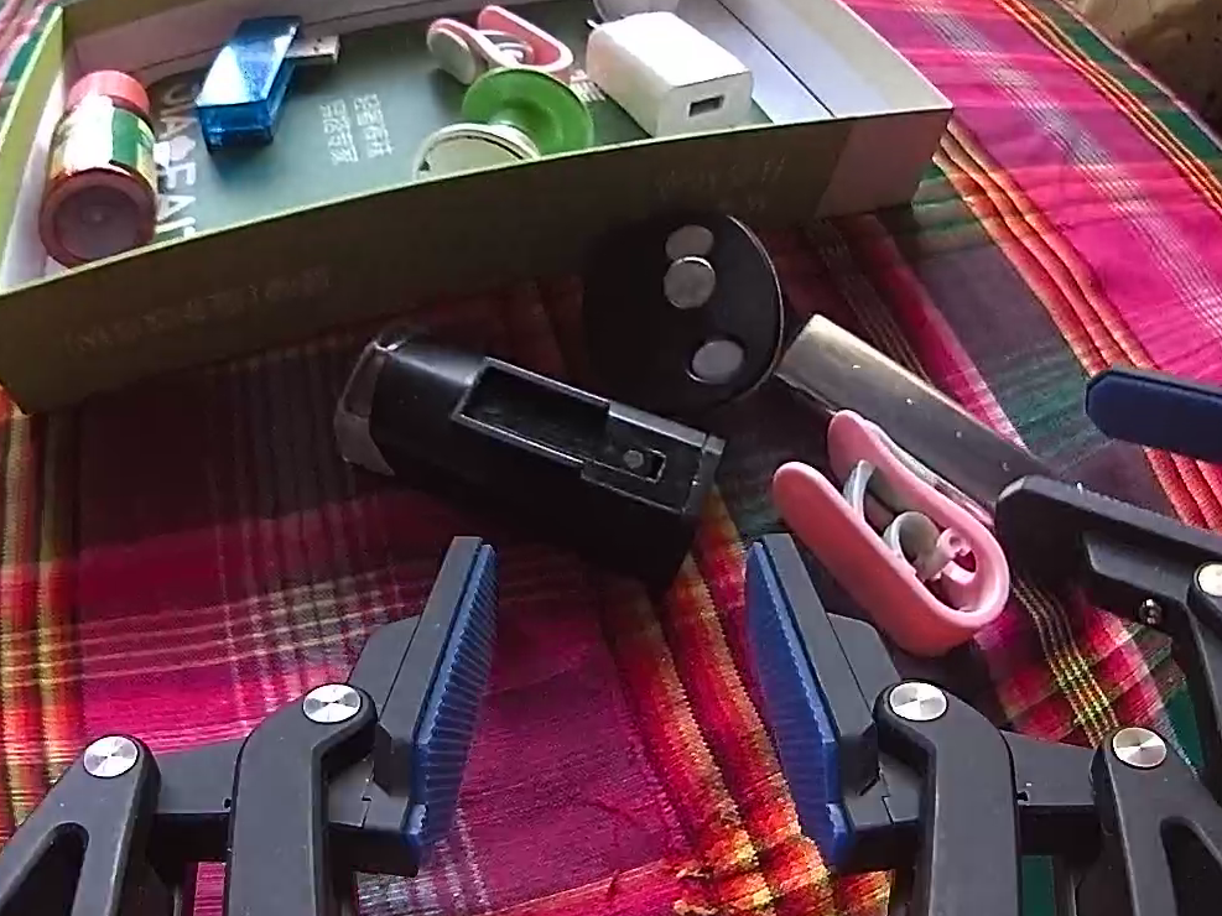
[request] Tell me the actual length of the black holder at x=530, y=448. No need to be exact.
[reply] 7 cm.
[request] With the gripper opened to 1.3 cm, will the black holder at x=530, y=448 fit between the fingers? Write 1 for yes and 0 for no.
[reply] 0
[request] At what distance from the camera does the green box at x=420, y=250 appear? No need to be exact.
[reply] 15 cm.
[request] what depth is the black holder at x=530, y=448 at
No need to be exact.
[reply] 12 cm.
